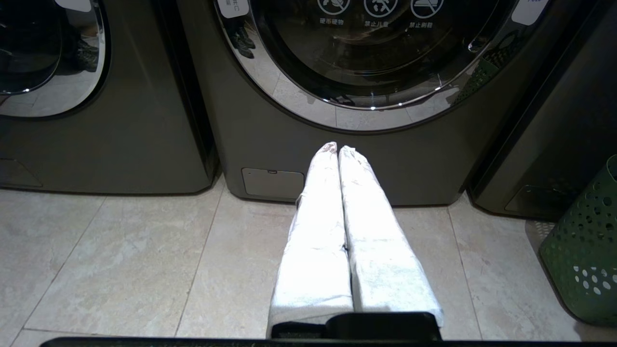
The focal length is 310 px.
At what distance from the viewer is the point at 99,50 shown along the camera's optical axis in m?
0.57

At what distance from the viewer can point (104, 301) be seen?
72.8cm

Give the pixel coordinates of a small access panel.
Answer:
(272, 183)

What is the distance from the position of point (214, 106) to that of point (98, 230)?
50.1cm

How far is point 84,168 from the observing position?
0.82m

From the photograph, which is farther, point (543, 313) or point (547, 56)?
point (543, 313)

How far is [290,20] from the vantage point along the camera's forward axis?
0.53 m

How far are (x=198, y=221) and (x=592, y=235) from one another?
895mm

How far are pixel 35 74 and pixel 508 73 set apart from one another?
88.9 centimetres

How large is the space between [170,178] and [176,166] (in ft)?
0.16

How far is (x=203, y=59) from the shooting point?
1.912ft

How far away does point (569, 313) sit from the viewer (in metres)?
0.71

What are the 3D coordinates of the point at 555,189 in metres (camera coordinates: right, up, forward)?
(0.605, -0.036, 0.772)

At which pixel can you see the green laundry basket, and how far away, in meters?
[586, 250], 0.638 meters

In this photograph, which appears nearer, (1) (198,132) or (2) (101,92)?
(2) (101,92)

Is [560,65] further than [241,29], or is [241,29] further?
[560,65]

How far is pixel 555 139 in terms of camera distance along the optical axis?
67.0 cm

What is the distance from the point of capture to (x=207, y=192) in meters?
0.93

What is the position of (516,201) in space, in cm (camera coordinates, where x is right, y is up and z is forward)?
(54.6, -7.0, 82.5)
